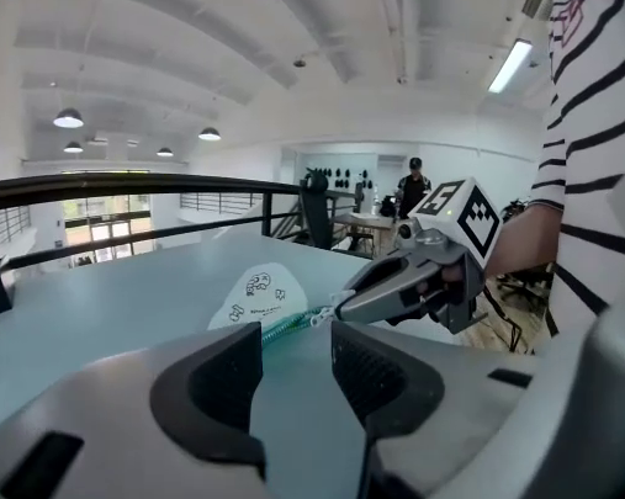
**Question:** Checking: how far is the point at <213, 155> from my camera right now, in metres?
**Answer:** Approximately 5.435 metres

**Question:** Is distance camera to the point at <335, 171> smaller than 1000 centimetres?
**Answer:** Yes

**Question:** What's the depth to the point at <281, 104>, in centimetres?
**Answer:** Approximately 418.9 centimetres

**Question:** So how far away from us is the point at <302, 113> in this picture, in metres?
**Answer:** Approximately 4.074 metres

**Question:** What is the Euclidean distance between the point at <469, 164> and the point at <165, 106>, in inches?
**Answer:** Approximately 297.9 inches

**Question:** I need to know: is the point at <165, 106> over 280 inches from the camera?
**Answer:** No

